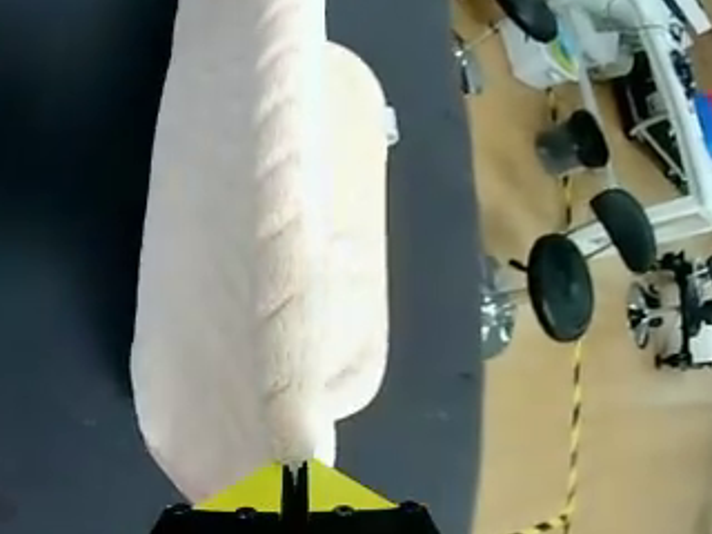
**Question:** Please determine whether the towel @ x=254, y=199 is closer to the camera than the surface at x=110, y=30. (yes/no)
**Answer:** Yes

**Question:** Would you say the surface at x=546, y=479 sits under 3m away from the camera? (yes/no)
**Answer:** Yes

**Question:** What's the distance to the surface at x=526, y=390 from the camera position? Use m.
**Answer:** 1.571m

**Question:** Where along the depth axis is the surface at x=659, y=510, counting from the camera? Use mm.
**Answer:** 2085mm

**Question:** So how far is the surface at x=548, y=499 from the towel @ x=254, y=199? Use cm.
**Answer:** 185.9cm

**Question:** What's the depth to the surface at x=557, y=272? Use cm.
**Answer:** 119.8cm

